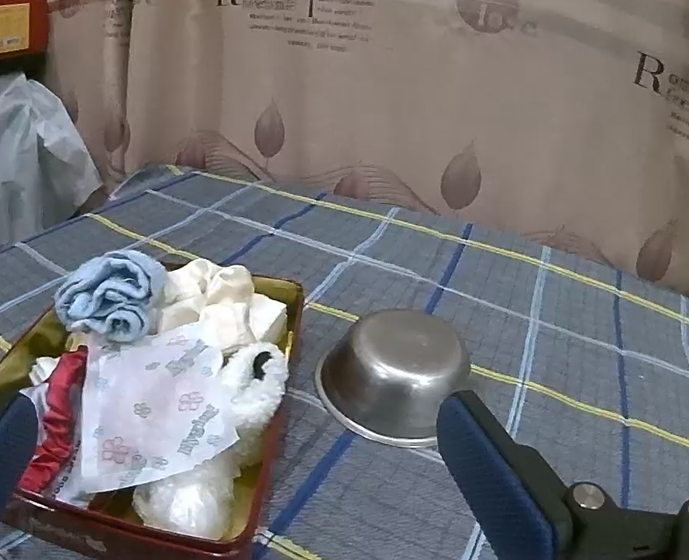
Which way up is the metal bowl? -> It is upside down, with its base facing up.
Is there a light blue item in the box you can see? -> Yes, there is.
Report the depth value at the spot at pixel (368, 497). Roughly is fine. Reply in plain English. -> Looking through the camera, the spot at pixel (368, 497) is about 10 inches away.
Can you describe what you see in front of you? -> I see a bed or table covered with a grey-blue checked cloth, with a patterned beige curtain behind it. On the left is a dark red box with a gold-coloured inside, holding a rolled light blue cloth, white cloths, a printed sheet and other soft items. A shiny metal bowl sits beside it, and parts of my gripper show at the bottom edges.
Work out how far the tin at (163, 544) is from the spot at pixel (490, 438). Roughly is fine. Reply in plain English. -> Measured in 3D, the distance from the tin at (163, 544) to the spot at pixel (490, 438) is 6 inches.
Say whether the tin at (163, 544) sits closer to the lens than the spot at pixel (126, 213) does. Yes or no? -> yes
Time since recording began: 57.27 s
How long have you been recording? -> 57.27 s
